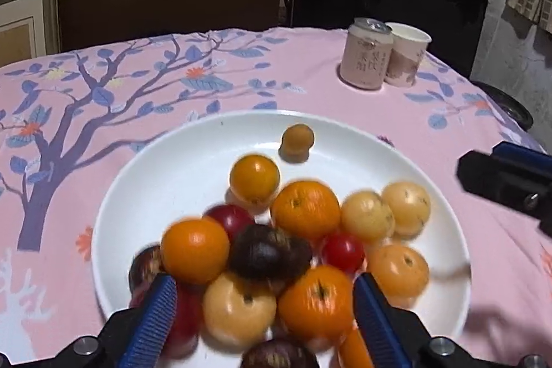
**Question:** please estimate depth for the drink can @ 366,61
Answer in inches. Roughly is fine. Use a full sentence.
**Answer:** The depth of the drink can @ 366,61 is 16 in.

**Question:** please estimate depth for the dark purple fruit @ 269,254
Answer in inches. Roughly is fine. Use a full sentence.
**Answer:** The depth of the dark purple fruit @ 269,254 is 7 in.

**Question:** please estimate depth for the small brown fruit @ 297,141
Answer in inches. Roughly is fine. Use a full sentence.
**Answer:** The depth of the small brown fruit @ 297,141 is 11 in.

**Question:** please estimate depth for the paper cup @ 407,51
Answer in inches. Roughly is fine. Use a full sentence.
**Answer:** The depth of the paper cup @ 407,51 is 17 in.

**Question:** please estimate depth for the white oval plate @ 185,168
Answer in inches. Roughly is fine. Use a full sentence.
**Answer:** The depth of the white oval plate @ 185,168 is 11 in.

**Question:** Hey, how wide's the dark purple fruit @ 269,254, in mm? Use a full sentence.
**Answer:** To grasp the dark purple fruit @ 269,254, the gripper must open about 41 mm.

